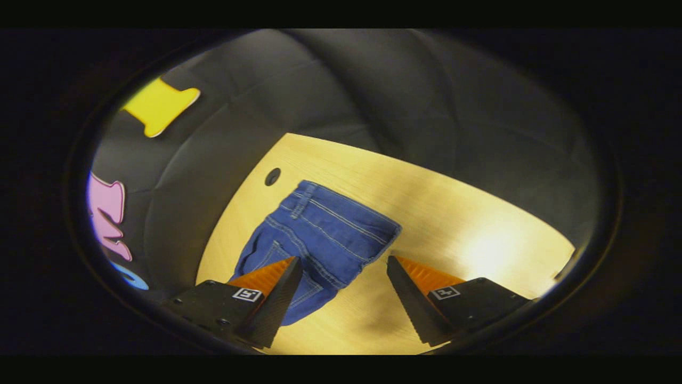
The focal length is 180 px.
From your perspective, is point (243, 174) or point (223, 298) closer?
point (223, 298)

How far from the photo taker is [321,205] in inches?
8.87

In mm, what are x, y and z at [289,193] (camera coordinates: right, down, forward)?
(-91, -6, 281)

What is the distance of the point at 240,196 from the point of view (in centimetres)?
38.1

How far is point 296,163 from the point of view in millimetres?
308

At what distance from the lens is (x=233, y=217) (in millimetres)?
359

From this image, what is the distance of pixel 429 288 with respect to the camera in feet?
0.266

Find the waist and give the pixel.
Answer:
[348, 219]

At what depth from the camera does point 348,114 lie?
1.478 feet

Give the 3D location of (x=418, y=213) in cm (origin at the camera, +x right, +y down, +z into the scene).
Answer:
(8.1, 2.0, 16.7)

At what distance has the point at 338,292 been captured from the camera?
0.163 m

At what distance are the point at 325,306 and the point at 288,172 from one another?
0.261 m

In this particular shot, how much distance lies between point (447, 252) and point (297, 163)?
28.5 cm

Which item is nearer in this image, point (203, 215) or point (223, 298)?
point (223, 298)

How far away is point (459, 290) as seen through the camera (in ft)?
0.216

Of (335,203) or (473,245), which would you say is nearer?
(473,245)

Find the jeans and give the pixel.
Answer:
[325, 229]

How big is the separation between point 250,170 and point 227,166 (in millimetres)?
69

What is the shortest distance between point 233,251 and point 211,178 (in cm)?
21.6
